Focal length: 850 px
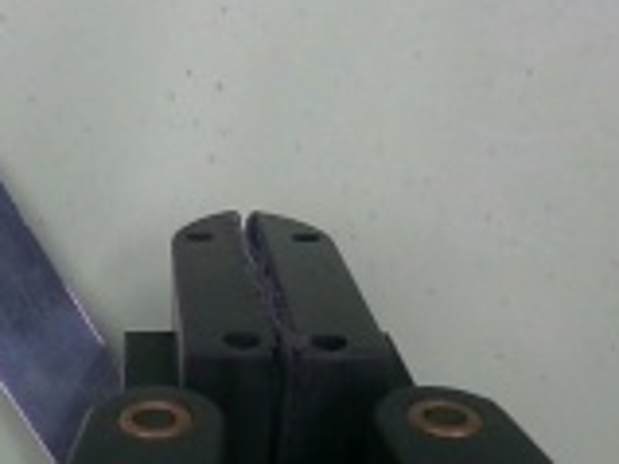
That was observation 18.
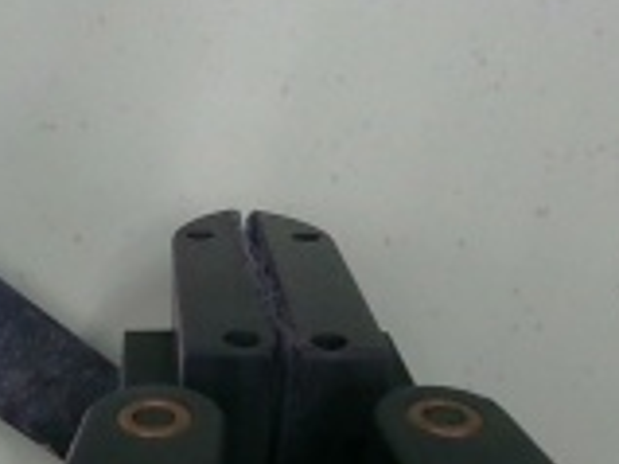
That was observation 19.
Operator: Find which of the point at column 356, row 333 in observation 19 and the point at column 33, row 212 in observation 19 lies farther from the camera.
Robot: the point at column 33, row 212 in observation 19
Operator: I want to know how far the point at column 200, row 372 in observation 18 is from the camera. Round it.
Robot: 8 cm
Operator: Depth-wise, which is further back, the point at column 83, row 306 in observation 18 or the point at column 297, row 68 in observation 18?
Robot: the point at column 297, row 68 in observation 18
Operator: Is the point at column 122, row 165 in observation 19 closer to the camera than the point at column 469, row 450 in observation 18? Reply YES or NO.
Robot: NO
